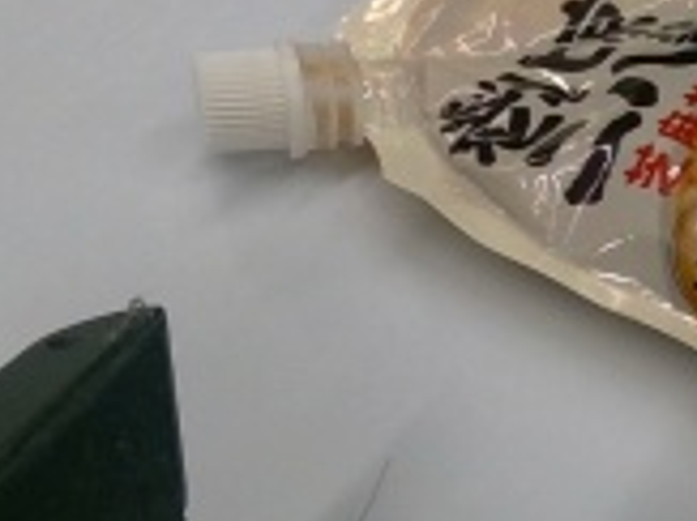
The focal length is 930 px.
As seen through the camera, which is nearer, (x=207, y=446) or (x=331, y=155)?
(x=207, y=446)

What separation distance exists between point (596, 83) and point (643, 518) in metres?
0.079

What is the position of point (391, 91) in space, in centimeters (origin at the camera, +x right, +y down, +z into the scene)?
(0.9, -3.1, 17.6)

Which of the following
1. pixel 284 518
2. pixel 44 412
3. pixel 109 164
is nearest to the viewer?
pixel 44 412

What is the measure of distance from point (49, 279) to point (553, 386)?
89 mm

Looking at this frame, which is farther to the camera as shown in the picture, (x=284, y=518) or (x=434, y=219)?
(x=434, y=219)

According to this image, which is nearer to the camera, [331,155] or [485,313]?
[485,313]

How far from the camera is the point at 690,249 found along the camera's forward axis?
137 millimetres

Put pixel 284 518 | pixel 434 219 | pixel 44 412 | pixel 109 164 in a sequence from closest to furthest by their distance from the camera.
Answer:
pixel 44 412
pixel 284 518
pixel 434 219
pixel 109 164

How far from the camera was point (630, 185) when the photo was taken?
14.6 centimetres

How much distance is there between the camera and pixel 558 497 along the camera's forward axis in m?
0.128

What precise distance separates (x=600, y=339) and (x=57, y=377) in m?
0.090

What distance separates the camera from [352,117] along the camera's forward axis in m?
0.172

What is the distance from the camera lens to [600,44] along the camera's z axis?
171 millimetres

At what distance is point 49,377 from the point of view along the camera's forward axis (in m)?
0.083

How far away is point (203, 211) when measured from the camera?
176mm

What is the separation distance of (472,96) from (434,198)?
24 mm

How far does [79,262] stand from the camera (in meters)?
0.172

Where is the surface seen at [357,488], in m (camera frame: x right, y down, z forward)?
(0.002, 0.033, 0.134)

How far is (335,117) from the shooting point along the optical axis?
17.1 centimetres

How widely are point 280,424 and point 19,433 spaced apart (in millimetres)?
72

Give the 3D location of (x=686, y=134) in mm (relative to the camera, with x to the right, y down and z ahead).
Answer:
(56, -21, 148)

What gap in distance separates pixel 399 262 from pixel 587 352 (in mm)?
37
